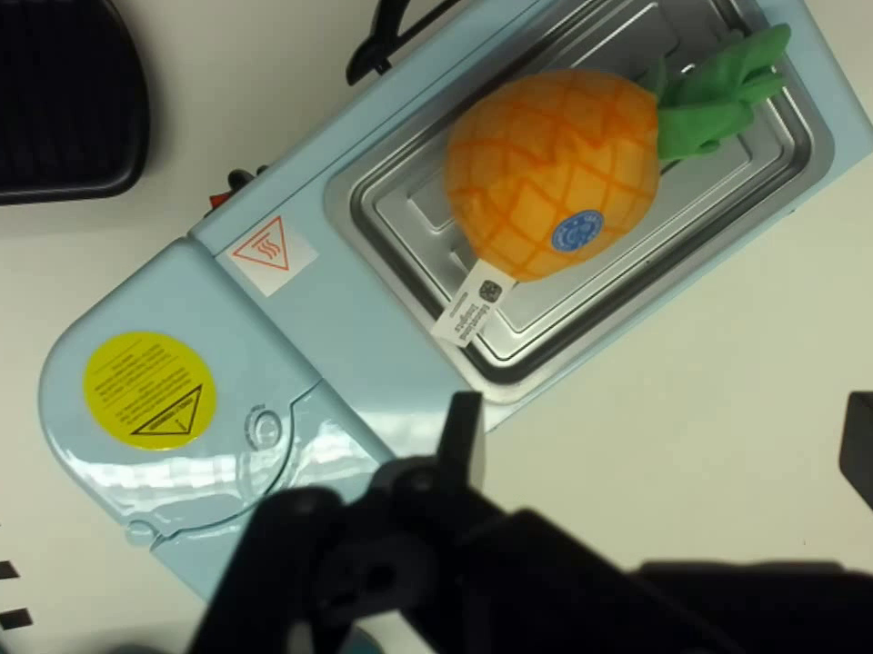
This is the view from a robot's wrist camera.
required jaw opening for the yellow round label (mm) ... 64
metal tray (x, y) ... x=509, y=391
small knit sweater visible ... no
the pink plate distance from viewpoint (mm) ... no pink plate visible
